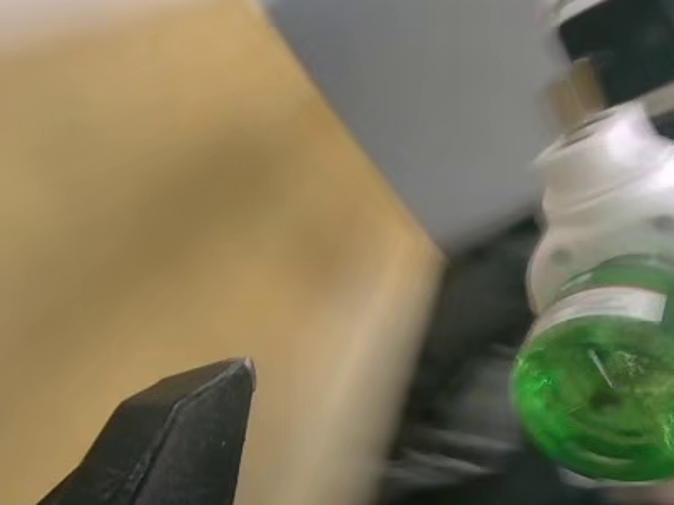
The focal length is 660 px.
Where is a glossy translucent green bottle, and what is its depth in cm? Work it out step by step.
Pixel: (611, 400)
Opposite edges: (608, 478), (622, 258)
Size in pixels = √((622 - 608)² + (478 - 258)²) = 220 px
Physical size ≈ 4.8 cm
Distance = focal length × physical size / size in pixels = 660 × 4.8 / 220 = 14.4 cm
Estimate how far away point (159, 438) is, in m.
0.07
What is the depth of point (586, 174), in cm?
15.1
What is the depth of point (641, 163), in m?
0.15
